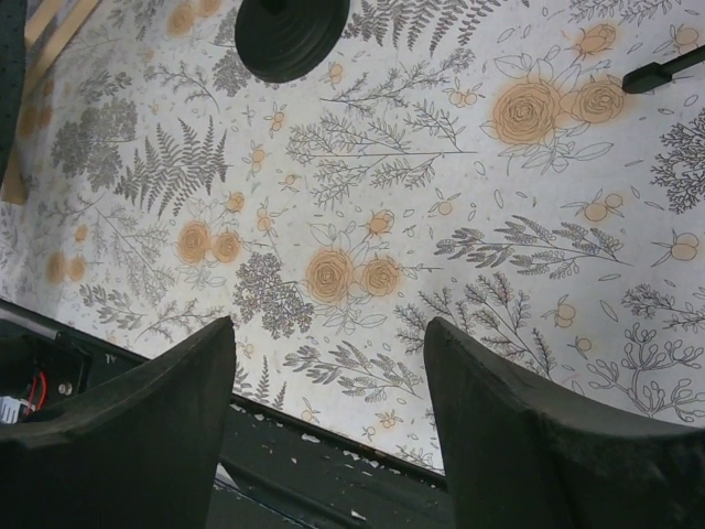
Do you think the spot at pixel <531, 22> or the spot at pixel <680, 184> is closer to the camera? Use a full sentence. In the depth comparison of the spot at pixel <531, 22> and the spot at pixel <680, 184>, the closer one is the spot at pixel <680, 184>.
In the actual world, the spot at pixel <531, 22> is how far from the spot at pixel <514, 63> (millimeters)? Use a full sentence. Measured point to point, the spot at pixel <531, 22> and the spot at pixel <514, 63> are 28 mm apart.
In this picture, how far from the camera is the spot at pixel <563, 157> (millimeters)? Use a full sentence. In camera coordinates, the spot at pixel <563, 157> has a depth of 292 mm.
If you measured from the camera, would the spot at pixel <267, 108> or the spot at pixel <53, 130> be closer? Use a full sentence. Between the spot at pixel <267, 108> and the spot at pixel <53, 130>, the one closer to the camera is the spot at pixel <267, 108>.
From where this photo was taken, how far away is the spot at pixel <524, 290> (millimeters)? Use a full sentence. The distance from the camera to the spot at pixel <524, 290> comes out to 292 mm.
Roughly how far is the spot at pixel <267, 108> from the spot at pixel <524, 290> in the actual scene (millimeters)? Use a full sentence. Going straight from the spot at pixel <267, 108> to the spot at pixel <524, 290> covers 260 mm.
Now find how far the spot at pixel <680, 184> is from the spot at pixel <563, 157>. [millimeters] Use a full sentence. The distance from the spot at pixel <563, 157> to the spot at pixel <680, 184> is 62 mm.
